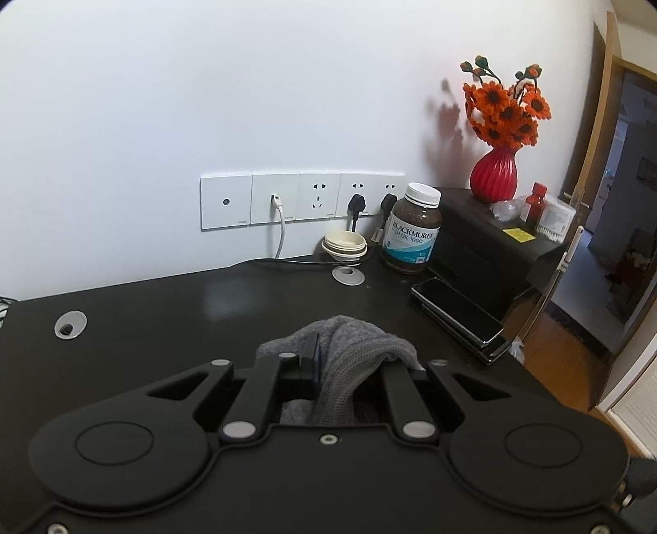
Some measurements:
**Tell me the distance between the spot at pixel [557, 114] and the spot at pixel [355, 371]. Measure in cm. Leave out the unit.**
121.2

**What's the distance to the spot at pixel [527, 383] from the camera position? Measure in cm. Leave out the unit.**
35.4

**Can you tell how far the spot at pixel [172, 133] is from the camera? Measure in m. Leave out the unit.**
0.364

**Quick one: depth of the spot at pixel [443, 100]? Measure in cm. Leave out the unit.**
55.4

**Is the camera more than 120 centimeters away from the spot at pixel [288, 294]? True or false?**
False

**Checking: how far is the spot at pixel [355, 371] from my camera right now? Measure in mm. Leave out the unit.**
93

